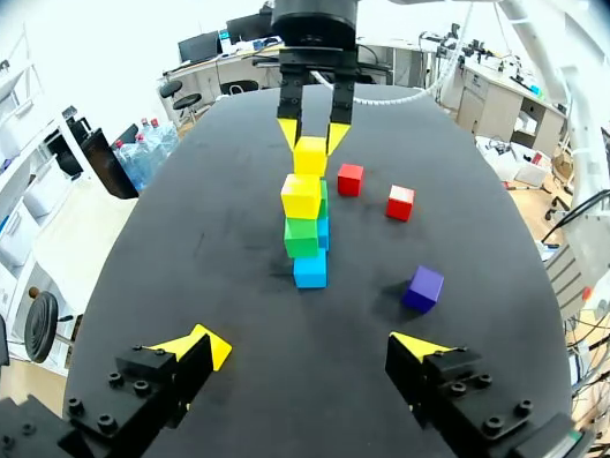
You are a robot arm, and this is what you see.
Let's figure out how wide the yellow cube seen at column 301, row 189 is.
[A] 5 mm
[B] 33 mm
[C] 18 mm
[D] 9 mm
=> B
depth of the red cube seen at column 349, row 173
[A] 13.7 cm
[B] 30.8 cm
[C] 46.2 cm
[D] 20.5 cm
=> B
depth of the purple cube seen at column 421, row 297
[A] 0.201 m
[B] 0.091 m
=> A
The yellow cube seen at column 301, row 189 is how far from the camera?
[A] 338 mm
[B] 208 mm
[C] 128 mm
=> B
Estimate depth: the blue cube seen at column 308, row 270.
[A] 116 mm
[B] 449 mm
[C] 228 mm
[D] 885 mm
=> C
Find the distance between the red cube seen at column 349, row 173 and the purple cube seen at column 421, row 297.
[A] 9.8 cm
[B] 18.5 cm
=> B
